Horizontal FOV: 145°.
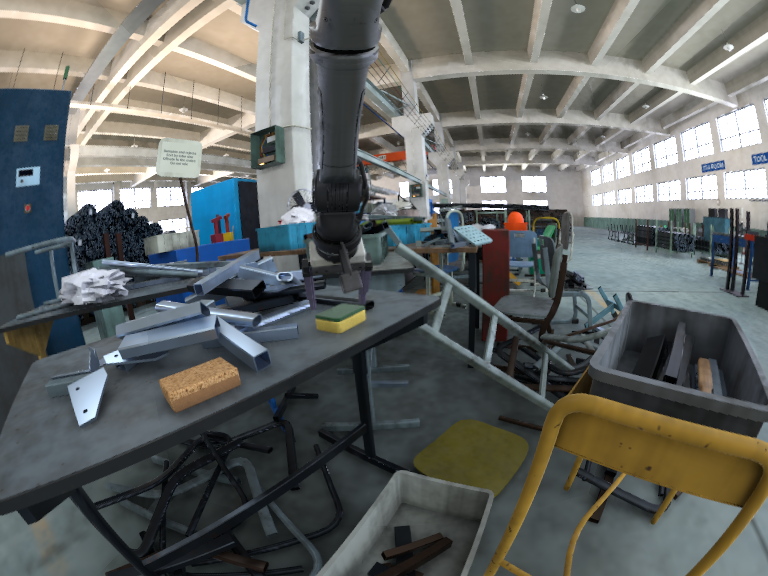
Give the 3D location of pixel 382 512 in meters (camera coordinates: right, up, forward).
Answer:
(-0.005, -0.679, 0.743)

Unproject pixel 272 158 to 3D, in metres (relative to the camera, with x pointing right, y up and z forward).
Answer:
(-1.298, 1.507, 3.147)

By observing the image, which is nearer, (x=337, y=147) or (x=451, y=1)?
(x=337, y=147)

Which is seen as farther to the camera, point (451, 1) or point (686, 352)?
point (451, 1)

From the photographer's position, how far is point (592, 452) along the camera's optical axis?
30.6cm

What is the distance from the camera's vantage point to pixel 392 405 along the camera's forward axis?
1.506 metres

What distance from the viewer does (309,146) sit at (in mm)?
3419

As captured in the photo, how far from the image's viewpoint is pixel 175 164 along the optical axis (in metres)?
1.897

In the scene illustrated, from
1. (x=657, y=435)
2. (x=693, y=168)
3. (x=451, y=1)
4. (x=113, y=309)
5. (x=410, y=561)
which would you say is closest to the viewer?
(x=657, y=435)

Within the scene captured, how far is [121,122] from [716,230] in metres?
23.234

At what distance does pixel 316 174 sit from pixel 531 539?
1098 millimetres

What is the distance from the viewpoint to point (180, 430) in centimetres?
27.4

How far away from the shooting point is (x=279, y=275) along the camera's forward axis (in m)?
0.714

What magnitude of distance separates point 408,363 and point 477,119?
16.392 meters

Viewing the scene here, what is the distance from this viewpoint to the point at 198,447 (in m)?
1.102

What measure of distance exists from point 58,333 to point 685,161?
70.229ft

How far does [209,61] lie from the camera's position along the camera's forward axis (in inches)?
241.92

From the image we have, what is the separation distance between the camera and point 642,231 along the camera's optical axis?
24.227 ft

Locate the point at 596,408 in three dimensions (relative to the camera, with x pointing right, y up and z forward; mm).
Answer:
(257, -146, 284)

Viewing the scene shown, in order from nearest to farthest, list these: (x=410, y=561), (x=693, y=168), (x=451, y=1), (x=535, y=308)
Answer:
(x=410, y=561)
(x=535, y=308)
(x=451, y=1)
(x=693, y=168)

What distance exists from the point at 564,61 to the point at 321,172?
11.993 meters

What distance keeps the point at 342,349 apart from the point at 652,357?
60.5 cm

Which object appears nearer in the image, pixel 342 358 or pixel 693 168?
pixel 342 358
